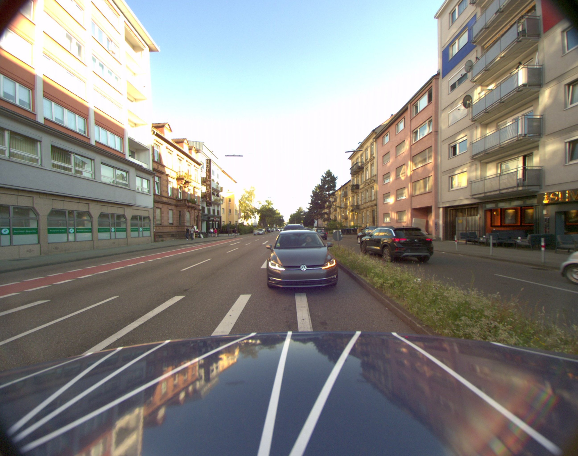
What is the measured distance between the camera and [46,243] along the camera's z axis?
42.6ft

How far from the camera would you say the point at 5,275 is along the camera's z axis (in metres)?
8.73

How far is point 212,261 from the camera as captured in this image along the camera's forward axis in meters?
10.6

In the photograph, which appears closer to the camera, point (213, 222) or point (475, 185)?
point (475, 185)

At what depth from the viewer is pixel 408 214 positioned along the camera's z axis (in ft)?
79.5

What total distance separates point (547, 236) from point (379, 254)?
9972 millimetres

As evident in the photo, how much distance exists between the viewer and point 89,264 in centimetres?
1114

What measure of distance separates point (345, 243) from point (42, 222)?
22693 mm

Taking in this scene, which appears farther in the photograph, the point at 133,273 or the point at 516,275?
the point at 133,273

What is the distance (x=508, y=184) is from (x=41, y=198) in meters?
28.7

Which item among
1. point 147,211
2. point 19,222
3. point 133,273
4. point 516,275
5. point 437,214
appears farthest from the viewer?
point 147,211

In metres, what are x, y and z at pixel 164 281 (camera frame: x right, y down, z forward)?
(-4.20, 1.72, 6.79)

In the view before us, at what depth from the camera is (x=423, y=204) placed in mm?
20957

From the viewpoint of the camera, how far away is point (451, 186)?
1772cm

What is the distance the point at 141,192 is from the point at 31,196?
30.3 feet

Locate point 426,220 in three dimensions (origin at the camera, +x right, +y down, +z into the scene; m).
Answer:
(15.23, -1.15, 22.67)

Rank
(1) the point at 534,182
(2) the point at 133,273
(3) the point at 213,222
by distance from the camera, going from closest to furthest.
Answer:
(2) the point at 133,273 → (1) the point at 534,182 → (3) the point at 213,222

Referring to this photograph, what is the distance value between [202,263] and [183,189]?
24.3 metres

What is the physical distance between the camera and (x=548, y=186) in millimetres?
11005

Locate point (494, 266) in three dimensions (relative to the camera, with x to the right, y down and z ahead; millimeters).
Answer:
(8650, 1526, 8594)

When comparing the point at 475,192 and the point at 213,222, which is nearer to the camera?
the point at 475,192

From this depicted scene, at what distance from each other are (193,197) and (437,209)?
109 feet

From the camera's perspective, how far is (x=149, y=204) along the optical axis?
22.6 meters
